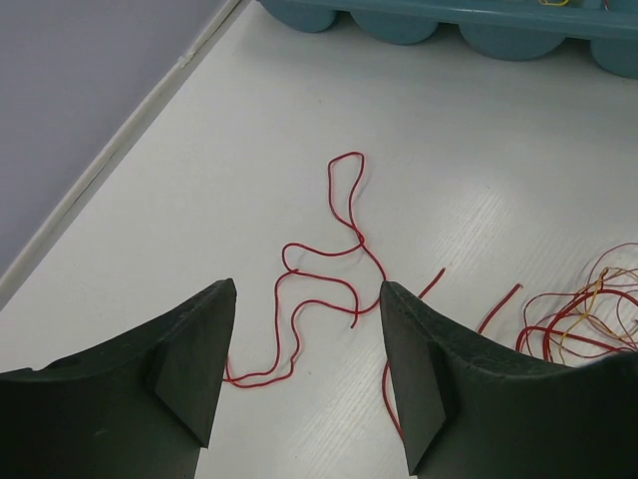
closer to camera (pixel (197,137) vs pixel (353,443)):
pixel (353,443)
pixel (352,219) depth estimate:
40.8 centimeters
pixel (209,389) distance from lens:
12.1 centimeters
